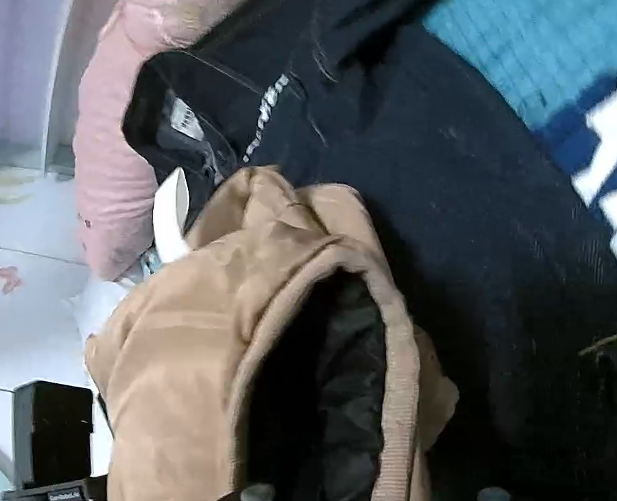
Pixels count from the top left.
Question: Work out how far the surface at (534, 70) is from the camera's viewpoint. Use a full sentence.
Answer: The distance from the camera to the surface at (534, 70) is 135 millimetres.

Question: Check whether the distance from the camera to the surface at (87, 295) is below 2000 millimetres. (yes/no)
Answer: yes

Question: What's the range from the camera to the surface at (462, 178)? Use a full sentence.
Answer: The surface at (462, 178) appears at a camera distance of 155 millimetres.

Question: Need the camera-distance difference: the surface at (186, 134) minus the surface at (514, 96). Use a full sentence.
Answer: Subtracting the depth of the surface at (514, 96) from that of the surface at (186, 134) gives 350 millimetres.

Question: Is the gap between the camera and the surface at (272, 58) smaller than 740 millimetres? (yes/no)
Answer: yes

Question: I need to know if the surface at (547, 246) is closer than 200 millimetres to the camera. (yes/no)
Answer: yes

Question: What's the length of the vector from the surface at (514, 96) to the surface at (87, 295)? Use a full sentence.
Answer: The surface at (514, 96) and the surface at (87, 295) are 1051 millimetres apart.

